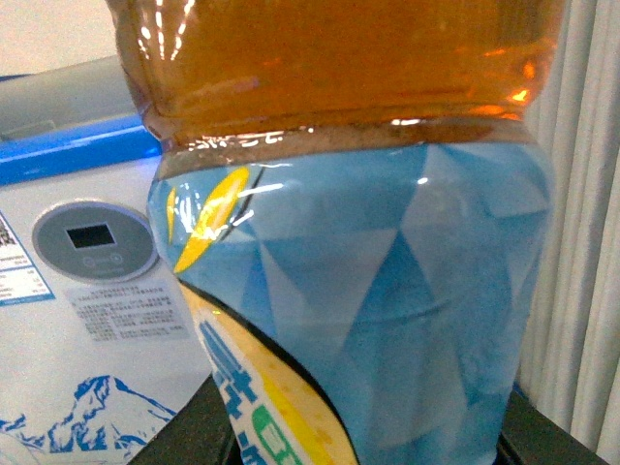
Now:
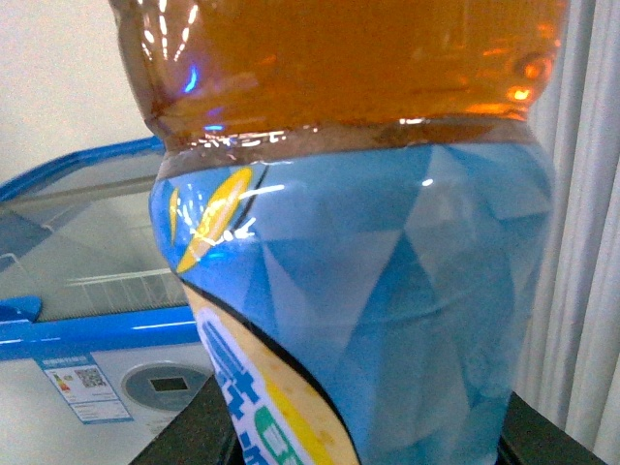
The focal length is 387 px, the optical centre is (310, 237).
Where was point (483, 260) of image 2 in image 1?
[477, 258]
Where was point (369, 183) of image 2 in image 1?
[366, 184]
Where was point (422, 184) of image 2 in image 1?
[419, 183]
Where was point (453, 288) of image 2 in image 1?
[448, 285]
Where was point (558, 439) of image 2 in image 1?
on the gripper
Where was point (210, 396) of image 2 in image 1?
on the gripper
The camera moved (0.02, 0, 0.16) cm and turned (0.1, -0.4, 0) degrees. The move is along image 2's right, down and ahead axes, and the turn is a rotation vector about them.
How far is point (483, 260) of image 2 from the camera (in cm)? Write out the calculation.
Same point in image 1: (477, 258)
Lens distortion: small
Without the rotation = (477, 258) rotated by (-0.1, 0.4, 0) degrees = (480, 259)
Disparity in x = 480 − 483 = -3 px, too small to triangulate
Depth by eye ≈ 5.8 cm
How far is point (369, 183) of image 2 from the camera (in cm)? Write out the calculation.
Same point in image 1: (366, 184)
Lens distortion: small
Without the rotation = (366, 184) rotated by (-0.1, 0.4, 0) degrees = (369, 185)
Disparity in y = 185 − 183 = 2 px, too small to triangulate
Depth by eye ≈ 5.2 cm
